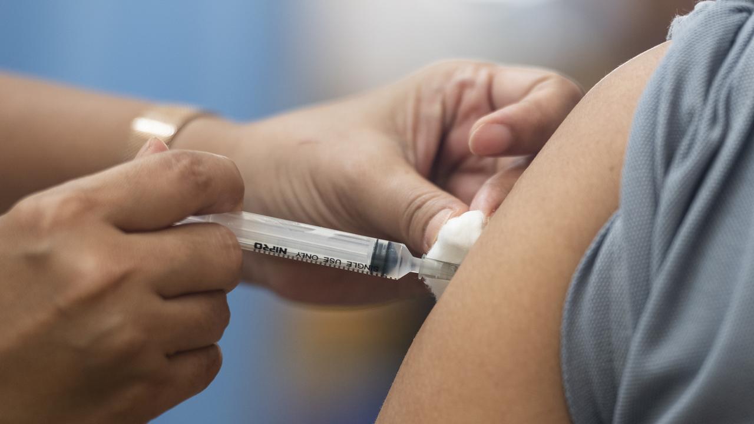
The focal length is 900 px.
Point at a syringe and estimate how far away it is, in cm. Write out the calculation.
Location: (326, 246)
Endpoints: (182, 221), (453, 273)
Span in pixels = sqrt((453 - 182)^2 + (273 - 221)^2) = 276 px
Actual span ≈ 7.7 cm
Distance = focal length * actual span / span in pixels = 900 * 7.7 / 276 = 25.1 cm
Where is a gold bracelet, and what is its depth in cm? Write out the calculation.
Location: (159, 125)
Endpoints: (126, 144), (204, 110)
Span in pixels = sqrt((204 - 126)^2 + (144 - 110)^2) = 85 px
Actual span ≈ 3.2 cm
Distance = focal length * actual span / span in pixels = 900 * 3.2 / 85 = 33.9 cm
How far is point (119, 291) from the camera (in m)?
0.23
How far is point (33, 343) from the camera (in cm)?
22.4
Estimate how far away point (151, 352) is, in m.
0.23
